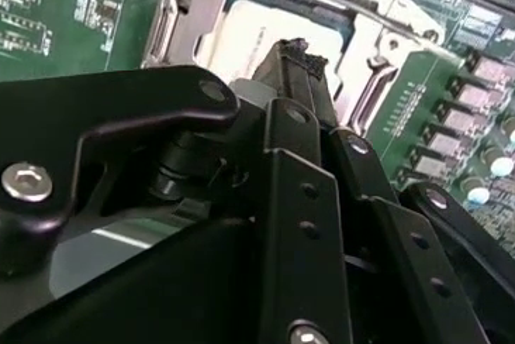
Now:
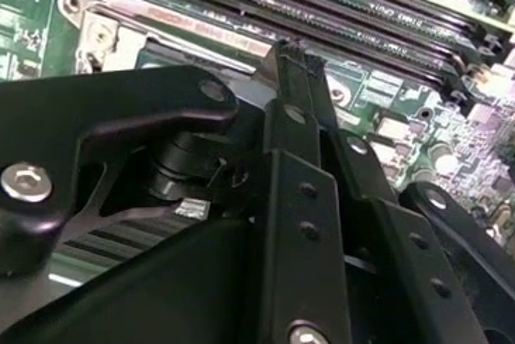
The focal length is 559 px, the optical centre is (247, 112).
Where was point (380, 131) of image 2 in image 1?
[476, 73]
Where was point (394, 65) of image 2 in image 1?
[494, 1]
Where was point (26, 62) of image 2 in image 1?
[105, 2]
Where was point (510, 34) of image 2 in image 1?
out of view
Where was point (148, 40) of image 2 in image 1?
out of view
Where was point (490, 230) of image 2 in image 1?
out of view
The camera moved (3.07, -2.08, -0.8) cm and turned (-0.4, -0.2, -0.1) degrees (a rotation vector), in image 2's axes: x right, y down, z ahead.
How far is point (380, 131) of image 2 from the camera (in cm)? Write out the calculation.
In image 1: (476, 73)
Lens distortion: small
Without the rotation = (476, 73) rotated by (0.4, 0.2, 0.1) degrees = (478, 69)
Parallax in x = 478 - 380 = 98 px
Pixels from centre = 478 - 247 = 231 px
Depth = (focal length * move right - pixels from centre * move ahead) / parallax = (559 * 3.07 - 231 * (-0.8)) / 98 = (1716.13 - (-184.8)) / 98 = 1900.93 / 98 = 19.4 cm
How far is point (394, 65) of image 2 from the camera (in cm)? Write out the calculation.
In image 1: (494, 1)
Lens distortion: small
Without the rotation = (494, 1) rotated by (0.4, 0.2, 0.1) degrees = (497, -3)
Parallax in x = 497 - 394 = 103 px
Pixels from centre = 497 - 247 = 250 px
Depth = (focal length * move right - pixels from centre * move ahead) / parallax = (559 * 3.07 - 250 * (-0.8)) / 103 = (1716.13 - (-200)) / 103 = 1916.13 / 103 = 18.6 cm
